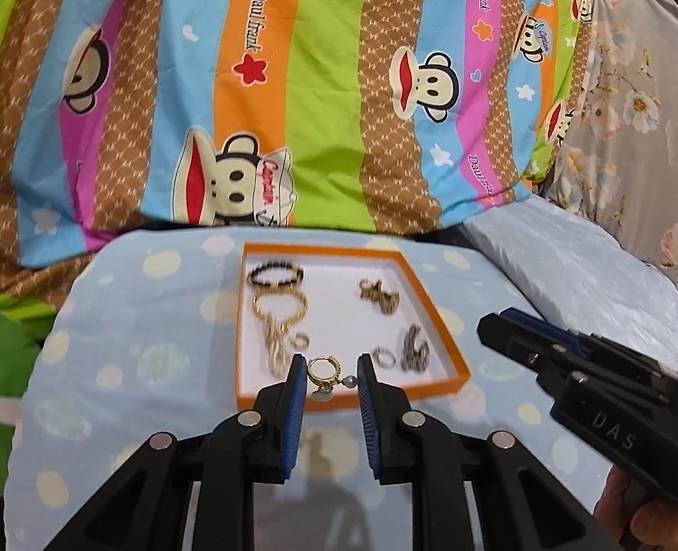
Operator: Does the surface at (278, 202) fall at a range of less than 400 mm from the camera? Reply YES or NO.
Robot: NO.
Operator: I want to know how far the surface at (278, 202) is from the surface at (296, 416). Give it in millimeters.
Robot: The distance is about 444 mm.
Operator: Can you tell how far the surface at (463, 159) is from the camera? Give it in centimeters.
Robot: Looks like 64.0 cm.
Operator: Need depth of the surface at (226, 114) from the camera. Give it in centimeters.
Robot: That's 41.3 cm.
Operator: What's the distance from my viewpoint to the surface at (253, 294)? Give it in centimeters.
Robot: The camera is 31.4 cm from the surface at (253, 294).
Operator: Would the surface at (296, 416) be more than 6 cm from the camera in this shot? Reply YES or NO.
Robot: YES.
